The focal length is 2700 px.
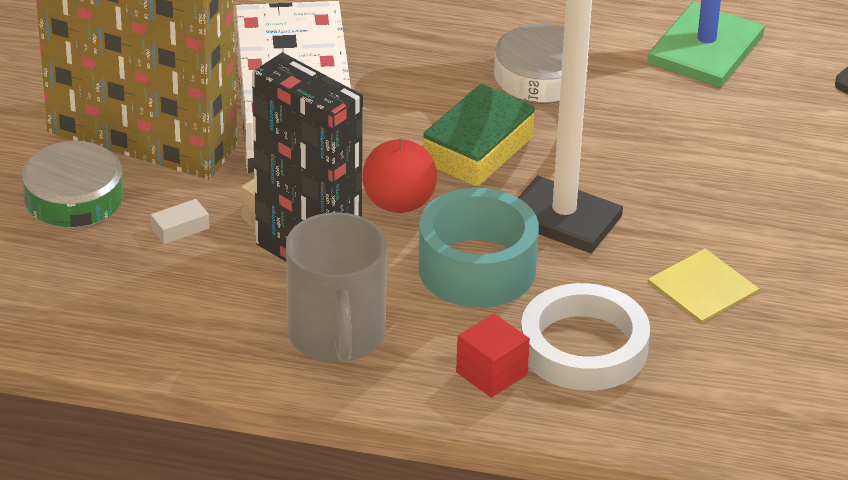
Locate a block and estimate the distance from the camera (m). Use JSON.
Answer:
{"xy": [492, 355], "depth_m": 2.126}

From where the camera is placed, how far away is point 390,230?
230.6 cm

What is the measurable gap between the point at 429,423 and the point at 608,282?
23.0 cm

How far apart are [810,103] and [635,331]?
389 millimetres

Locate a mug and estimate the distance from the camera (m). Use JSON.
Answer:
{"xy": [336, 286], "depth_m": 2.125}

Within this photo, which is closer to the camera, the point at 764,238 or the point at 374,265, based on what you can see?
the point at 374,265

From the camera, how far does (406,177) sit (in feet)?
7.50

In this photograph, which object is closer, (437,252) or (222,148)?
(437,252)

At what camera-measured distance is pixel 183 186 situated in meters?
2.35

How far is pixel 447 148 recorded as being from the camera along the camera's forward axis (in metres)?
2.35

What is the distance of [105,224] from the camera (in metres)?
2.30

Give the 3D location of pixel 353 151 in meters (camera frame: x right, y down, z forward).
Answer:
(-0.057, -0.071, 2.176)

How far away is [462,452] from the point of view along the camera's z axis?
6.937 feet

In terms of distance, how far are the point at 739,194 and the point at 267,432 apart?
490 mm

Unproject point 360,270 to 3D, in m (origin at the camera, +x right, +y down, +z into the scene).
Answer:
(-0.050, 0.024, 2.126)

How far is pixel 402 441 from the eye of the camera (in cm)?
212.1

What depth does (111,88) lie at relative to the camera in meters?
2.33

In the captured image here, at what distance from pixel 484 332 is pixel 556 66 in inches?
14.78
